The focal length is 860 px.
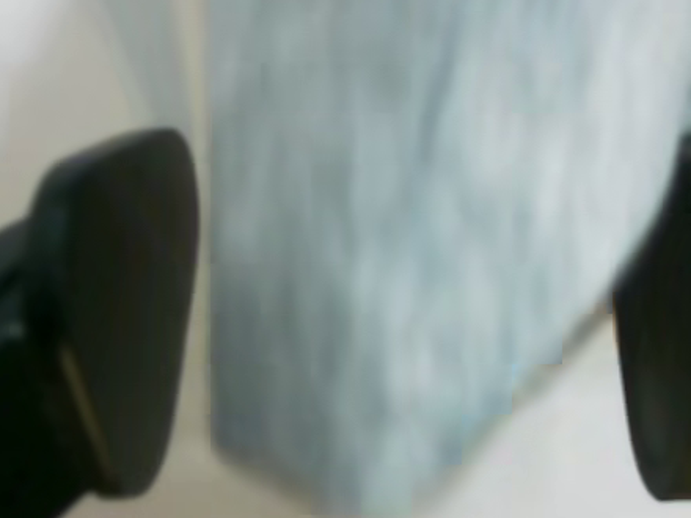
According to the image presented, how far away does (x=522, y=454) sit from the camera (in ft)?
0.465

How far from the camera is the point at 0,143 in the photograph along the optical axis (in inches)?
5.52

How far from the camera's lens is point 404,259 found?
0.333 feet

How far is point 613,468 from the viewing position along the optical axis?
13.9 cm

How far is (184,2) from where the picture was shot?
0.126 meters

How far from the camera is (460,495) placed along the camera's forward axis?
0.483 feet

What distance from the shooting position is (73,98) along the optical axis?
13.5cm

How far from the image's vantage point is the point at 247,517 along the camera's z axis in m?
0.158
